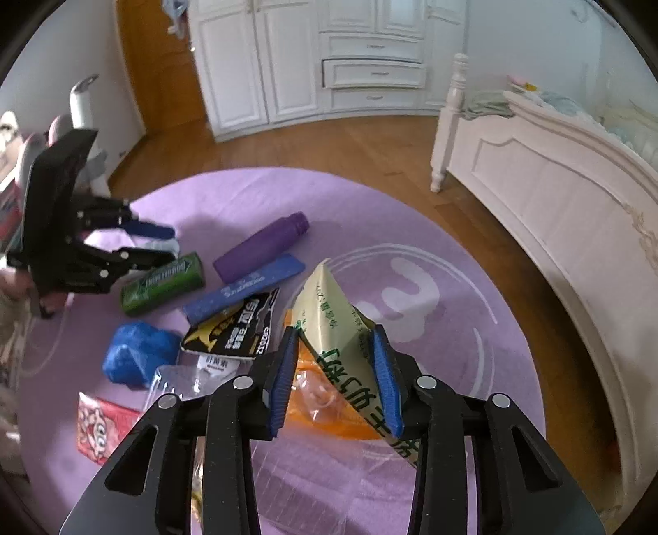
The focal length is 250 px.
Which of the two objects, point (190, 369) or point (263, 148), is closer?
point (190, 369)

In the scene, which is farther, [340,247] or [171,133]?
[171,133]

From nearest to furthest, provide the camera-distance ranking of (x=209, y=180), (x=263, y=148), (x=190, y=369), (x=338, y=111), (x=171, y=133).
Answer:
(x=190, y=369) < (x=209, y=180) < (x=263, y=148) < (x=338, y=111) < (x=171, y=133)

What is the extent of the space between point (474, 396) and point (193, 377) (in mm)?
183

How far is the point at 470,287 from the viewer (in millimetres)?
176

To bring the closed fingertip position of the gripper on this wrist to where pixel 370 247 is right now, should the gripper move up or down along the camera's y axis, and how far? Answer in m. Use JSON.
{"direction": "up", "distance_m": 0.058}

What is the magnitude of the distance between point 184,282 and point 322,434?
0.501ft

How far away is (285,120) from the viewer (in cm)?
173.1

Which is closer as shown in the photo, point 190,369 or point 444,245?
point 190,369

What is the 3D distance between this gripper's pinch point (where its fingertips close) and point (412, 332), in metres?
0.06

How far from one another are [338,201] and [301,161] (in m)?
1.30

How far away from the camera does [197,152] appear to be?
1649 millimetres

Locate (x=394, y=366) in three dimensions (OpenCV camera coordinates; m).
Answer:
(0.023, 0.033, 0.086)

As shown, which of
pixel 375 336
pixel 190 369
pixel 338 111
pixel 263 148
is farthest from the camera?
pixel 338 111

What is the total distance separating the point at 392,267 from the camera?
193mm

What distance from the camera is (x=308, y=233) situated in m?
0.22

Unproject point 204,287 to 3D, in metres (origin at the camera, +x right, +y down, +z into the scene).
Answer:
(-0.106, 0.011, 0.195)

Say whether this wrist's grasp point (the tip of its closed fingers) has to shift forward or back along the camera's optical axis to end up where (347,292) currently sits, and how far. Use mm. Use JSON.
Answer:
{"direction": "forward", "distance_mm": 57}

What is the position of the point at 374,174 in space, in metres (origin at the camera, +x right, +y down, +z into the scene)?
(0.232, -0.534, 1.277)

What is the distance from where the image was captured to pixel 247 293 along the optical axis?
0.17 m

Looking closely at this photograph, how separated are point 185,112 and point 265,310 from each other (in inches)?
126.77

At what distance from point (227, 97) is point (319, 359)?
203.3 centimetres

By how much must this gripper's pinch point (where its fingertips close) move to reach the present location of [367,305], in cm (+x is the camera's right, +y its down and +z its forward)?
(2.5, -1.5, 4.9)

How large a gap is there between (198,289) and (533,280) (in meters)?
1.16

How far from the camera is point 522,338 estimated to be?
14.8 cm

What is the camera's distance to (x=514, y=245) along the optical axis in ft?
3.12

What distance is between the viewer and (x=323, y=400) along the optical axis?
0.12 metres
